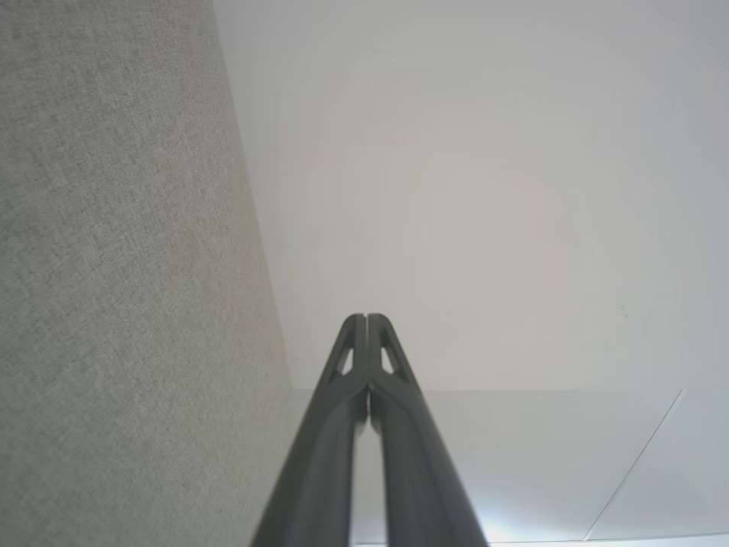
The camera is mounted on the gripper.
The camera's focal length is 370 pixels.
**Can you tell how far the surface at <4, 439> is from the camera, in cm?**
13.3 centimetres

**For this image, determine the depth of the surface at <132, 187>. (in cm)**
19.9 centimetres

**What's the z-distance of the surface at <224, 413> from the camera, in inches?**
11.7 inches

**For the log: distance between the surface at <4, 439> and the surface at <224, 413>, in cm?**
17.3 centimetres

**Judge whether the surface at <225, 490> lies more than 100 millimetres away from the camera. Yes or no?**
yes

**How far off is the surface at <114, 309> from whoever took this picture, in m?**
0.184 metres

